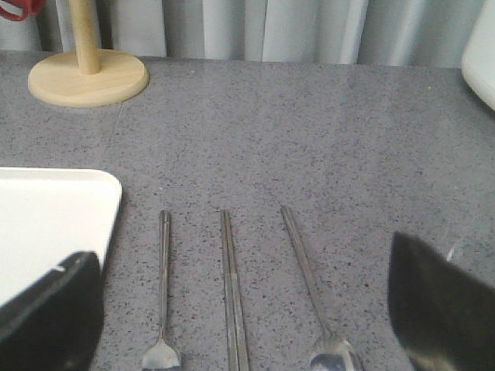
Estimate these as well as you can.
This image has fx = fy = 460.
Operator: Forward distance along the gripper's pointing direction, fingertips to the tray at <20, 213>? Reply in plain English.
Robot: Depth-wise, along the approach, the tray at <20, 213> lies in front of the fingers by 25.8 centimetres.
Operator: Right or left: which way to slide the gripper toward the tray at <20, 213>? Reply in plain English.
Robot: To line up with the tray at <20, 213>, the gripper must shift left.
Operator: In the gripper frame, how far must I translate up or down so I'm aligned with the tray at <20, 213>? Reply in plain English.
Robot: In the tool frame, the vertical correction needed to align with the tray at <20, 213> is 11.7 centimetres down.
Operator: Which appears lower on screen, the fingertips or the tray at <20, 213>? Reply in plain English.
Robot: The fingertips are lower in the shot.
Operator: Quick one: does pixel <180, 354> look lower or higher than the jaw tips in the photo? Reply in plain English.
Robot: In the photo, pixel <180, 354> appears lower than the jaw tips.
